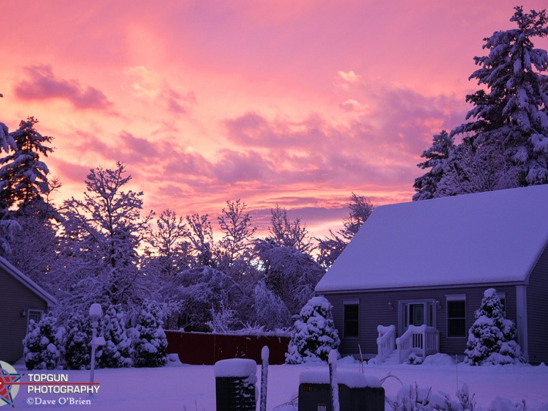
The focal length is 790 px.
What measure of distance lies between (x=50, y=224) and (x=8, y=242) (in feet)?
16.7

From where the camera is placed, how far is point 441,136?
6019cm

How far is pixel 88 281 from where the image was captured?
39120 mm

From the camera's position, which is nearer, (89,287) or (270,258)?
(89,287)

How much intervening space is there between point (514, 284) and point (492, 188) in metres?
21.3

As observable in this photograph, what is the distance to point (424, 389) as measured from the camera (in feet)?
54.4

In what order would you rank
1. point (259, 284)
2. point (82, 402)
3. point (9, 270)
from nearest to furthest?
1. point (82, 402)
2. point (9, 270)
3. point (259, 284)

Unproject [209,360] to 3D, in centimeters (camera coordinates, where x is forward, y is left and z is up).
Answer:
(3894, 321, -768)

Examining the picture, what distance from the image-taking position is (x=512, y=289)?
30458mm

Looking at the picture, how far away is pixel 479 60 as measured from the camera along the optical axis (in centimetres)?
5507

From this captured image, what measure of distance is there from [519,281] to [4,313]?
74.0ft

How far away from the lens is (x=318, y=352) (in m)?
34.1

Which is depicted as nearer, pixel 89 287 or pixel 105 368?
pixel 105 368

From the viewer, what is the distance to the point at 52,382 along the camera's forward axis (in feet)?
79.4

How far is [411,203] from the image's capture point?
40.3m

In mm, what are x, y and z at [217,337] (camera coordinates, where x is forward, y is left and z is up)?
(39467, 2828, -6625)

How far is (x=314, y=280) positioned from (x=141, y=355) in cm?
1818

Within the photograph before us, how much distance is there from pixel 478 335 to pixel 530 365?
2222 mm

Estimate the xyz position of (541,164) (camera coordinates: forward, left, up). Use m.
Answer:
(50.51, -17.20, 2.63)

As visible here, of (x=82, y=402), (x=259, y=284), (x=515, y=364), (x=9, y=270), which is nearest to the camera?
(x=82, y=402)

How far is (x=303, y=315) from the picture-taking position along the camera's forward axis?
1376 inches

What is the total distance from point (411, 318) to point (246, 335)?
10514 mm

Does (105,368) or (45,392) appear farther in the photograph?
(105,368)
